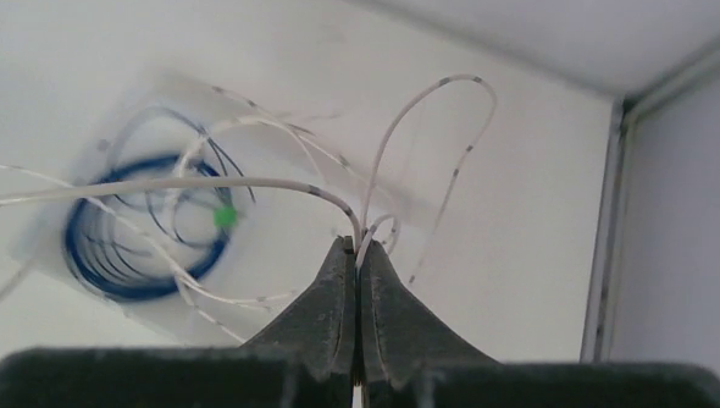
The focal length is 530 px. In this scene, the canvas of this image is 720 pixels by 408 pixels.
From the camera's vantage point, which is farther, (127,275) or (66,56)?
(66,56)

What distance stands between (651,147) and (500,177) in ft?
0.675

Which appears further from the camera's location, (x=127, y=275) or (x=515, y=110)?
(x=515, y=110)

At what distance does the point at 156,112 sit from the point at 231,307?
0.659 ft

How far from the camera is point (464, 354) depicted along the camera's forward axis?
74 millimetres

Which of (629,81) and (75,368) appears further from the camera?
(629,81)

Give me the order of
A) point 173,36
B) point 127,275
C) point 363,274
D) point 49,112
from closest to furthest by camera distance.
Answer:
point 363,274 → point 127,275 → point 49,112 → point 173,36

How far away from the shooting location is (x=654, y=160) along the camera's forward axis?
0.604 meters

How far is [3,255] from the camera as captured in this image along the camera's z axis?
1.457ft

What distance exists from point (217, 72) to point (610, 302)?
481mm

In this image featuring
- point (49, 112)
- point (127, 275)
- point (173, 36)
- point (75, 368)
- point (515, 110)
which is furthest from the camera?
point (515, 110)

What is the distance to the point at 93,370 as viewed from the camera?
0.109 ft

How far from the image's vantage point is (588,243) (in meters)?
0.566

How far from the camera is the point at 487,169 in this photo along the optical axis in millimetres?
566

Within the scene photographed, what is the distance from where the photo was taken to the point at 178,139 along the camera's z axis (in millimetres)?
504

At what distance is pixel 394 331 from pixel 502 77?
57.1 centimetres

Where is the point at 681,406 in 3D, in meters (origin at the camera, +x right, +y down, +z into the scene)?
(0.020, 0.012, 0.032)

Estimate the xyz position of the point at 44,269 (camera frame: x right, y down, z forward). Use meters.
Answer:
(-0.268, 0.055, 0.448)

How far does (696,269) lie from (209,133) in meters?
0.485

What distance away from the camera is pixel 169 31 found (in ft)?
1.751

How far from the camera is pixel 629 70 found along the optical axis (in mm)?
612

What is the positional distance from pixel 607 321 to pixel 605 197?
5.39 inches

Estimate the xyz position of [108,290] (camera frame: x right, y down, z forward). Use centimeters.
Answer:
(-21.4, 7.3, 44.9)
